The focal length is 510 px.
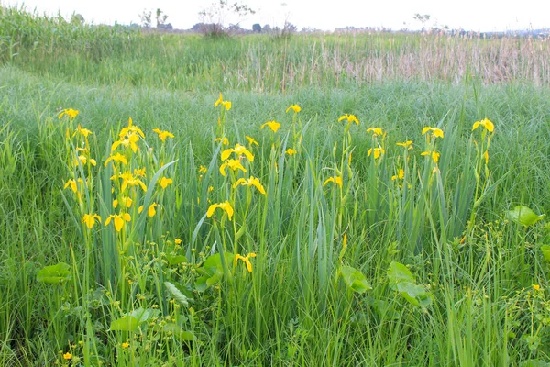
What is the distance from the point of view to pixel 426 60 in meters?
7.62

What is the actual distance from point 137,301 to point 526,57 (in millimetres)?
7772

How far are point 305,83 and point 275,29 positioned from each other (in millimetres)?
5359

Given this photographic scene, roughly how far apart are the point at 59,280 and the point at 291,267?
0.80 m

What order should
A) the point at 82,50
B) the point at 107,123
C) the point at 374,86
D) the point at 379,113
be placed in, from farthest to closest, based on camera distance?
1. the point at 82,50
2. the point at 374,86
3. the point at 379,113
4. the point at 107,123

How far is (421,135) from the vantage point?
3.64 m

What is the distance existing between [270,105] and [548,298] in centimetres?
341

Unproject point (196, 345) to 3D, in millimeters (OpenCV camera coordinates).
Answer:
(-242, 499, 1584)

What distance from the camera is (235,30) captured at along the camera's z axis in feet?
45.9

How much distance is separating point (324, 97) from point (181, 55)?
599cm

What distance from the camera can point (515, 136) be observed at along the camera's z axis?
330cm

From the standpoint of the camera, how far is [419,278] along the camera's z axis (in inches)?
74.2

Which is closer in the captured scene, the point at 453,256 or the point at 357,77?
the point at 453,256

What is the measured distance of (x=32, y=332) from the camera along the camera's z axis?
1.83 m

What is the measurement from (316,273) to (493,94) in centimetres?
352

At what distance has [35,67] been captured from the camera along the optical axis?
27.7ft

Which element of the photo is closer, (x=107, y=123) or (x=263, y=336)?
(x=263, y=336)

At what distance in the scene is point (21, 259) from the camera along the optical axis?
2.08 m

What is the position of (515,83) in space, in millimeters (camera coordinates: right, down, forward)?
(2549, -1063, 5438)

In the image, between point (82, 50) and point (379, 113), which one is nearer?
point (379, 113)

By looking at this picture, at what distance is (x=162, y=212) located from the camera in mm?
2184

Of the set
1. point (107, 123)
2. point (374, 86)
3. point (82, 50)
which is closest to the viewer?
point (107, 123)

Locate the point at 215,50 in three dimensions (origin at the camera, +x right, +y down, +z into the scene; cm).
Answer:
(-124, -280, 1078)
